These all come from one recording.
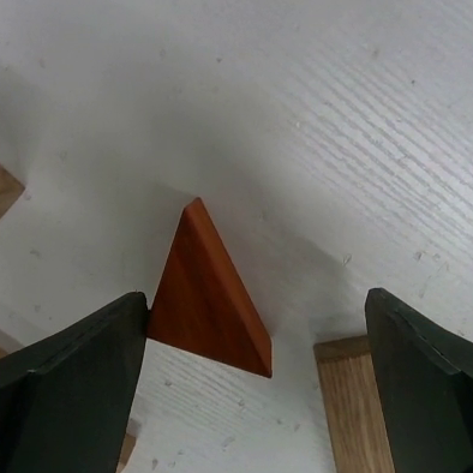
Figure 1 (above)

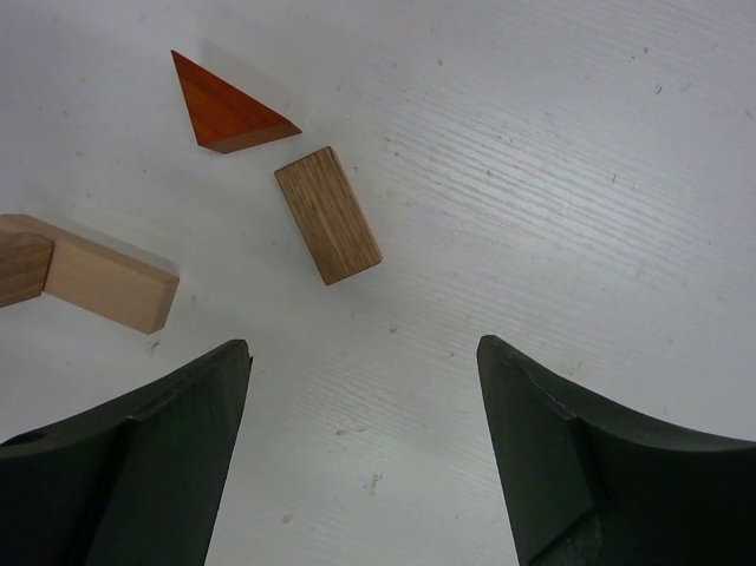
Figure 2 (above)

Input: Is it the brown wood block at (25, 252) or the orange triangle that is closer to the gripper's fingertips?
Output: The orange triangle
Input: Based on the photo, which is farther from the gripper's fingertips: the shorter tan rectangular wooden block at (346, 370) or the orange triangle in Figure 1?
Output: The shorter tan rectangular wooden block
